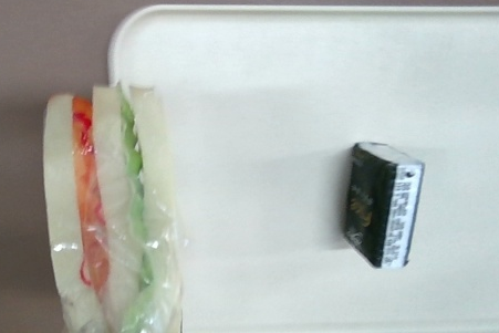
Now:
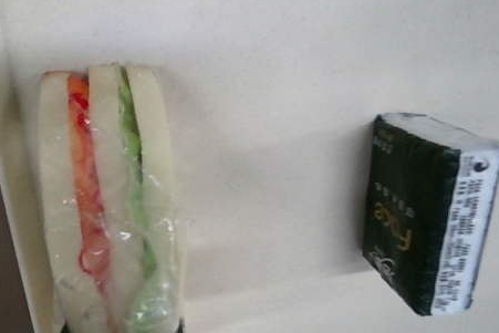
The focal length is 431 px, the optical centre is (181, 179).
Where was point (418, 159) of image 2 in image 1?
[376, 169]
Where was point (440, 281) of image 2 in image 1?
[387, 245]
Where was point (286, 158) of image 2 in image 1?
[295, 166]
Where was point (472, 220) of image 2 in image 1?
[406, 207]
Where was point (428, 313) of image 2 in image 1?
[379, 266]
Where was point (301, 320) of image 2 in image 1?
[300, 281]
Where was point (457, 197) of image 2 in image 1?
[396, 192]
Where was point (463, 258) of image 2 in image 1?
[400, 231]
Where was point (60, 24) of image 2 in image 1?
[163, 74]
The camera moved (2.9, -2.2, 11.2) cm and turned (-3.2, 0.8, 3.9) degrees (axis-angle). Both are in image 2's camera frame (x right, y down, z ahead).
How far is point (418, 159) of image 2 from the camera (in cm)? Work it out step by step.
Match in image 1: (376, 169)
Lens distortion: small
Without the rotation = (376, 169) rotated by (3.2, -0.8, -3.9) degrees = (368, 132)
Disparity in x = 368 - 418 = -50 px
Pixels from centre = 368 - 181 = 187 px
Depth = (focal length * move right - pixels from centre * move ahead) / disparity = (431 * 2.9 - 187 * 11.2) / (-50) = (1249.9 - 2094.4) / (-50) = -844.5 / (-50) = 16.9 cm
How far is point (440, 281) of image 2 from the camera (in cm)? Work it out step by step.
Match in image 1: (387, 245)
Lens distortion: small
Without the rotation = (387, 245) rotated by (3.2, -0.8, -3.9) degrees = (382, 206)
Disparity in y = 206 - 281 = -75 px
Pixels from centre = 206 - 179 = 27 px
Depth = (focal length * move down - pixels from centre * move ahead) / disparity = (431 * (-2.2) - 27 * 11.2) / (-75) = (-948.2 - 302.4) / (-75) = -1250.6 / (-75) = 16.7 cm
